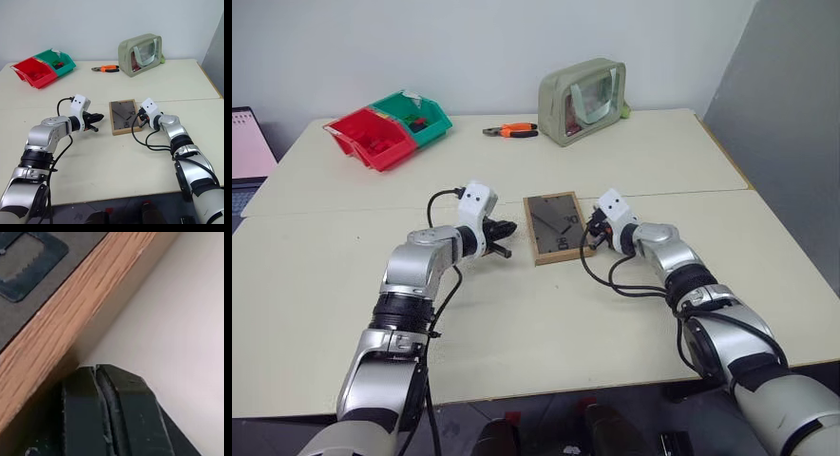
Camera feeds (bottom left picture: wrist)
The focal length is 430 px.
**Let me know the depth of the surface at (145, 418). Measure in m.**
0.071m

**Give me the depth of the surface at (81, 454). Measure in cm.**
6.4cm

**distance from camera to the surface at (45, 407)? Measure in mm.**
87mm

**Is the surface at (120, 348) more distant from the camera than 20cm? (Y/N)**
N

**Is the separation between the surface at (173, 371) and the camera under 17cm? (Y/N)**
Y

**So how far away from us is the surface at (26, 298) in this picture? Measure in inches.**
3.6in

